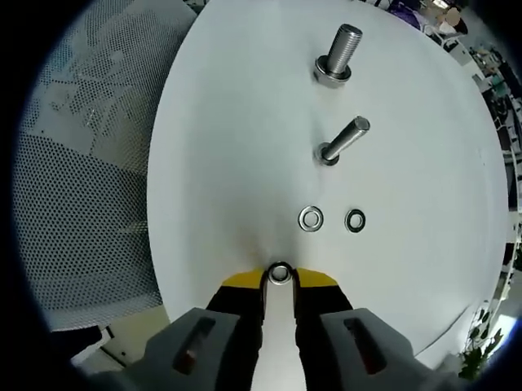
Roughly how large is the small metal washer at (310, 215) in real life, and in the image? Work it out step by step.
True size ≈ 2.0 cm
Edges: (310, 206), (310, 231)
Apparent size = 231 − 206 = 25 px
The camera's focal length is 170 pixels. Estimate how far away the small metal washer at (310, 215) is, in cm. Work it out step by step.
Depth = focal length × true size ÷ apparent size = 170 × 2.0 ÷ 25 = 13.6 cm
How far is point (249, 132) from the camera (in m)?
0.133
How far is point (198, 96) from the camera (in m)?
0.135
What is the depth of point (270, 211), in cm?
12.9
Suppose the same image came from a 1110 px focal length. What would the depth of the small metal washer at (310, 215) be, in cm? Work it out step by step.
Depth = focal length × true size ÷ apparent size = 1110 × 2.0 ÷ 25 = 88.8 cm
